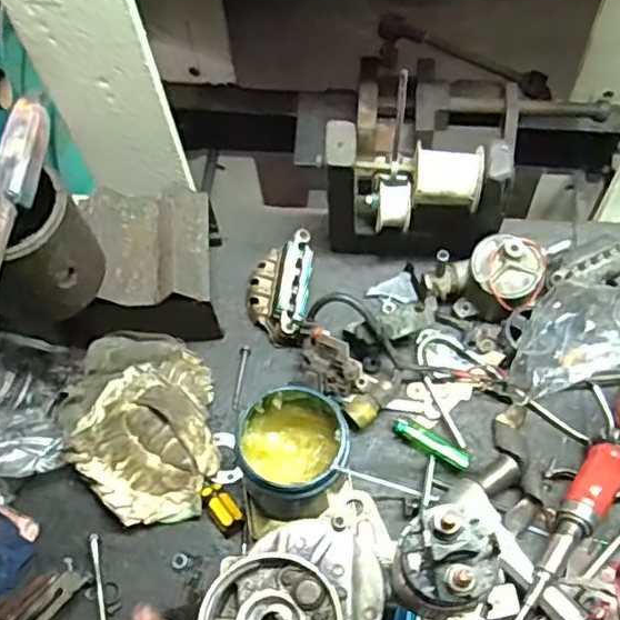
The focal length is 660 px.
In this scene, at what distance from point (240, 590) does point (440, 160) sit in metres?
0.406

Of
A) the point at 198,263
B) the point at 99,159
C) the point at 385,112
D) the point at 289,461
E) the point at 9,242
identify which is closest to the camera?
the point at 9,242

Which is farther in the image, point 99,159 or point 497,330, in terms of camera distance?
point 99,159

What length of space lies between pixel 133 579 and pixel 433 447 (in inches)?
11.70

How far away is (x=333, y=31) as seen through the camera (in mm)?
2228

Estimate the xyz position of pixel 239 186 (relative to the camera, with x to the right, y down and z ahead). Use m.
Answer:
(-0.126, -0.215, 1.360)

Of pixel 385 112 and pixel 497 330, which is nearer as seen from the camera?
pixel 497 330

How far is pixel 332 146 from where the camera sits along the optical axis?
1.955 ft

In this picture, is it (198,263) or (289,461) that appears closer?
(289,461)

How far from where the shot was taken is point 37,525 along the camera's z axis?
598 mm

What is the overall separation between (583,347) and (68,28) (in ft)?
1.973

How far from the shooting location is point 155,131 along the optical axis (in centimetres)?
86.8

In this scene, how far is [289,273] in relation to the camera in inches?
26.34

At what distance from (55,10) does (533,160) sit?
782 millimetres

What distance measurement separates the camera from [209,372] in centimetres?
64.6

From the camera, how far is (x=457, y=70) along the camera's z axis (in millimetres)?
1370

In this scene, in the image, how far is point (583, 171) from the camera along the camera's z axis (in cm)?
119.1

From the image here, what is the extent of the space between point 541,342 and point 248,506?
306 millimetres

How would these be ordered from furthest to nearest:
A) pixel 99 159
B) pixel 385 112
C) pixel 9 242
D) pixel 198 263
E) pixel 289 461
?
pixel 385 112
pixel 99 159
pixel 198 263
pixel 289 461
pixel 9 242

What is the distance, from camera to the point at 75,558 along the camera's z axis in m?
0.582

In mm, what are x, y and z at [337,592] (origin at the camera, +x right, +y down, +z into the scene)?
(16, 165, 356)

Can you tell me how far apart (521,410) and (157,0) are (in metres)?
0.797

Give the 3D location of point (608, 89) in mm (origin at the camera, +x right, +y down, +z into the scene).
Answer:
(465, -324, 1080)
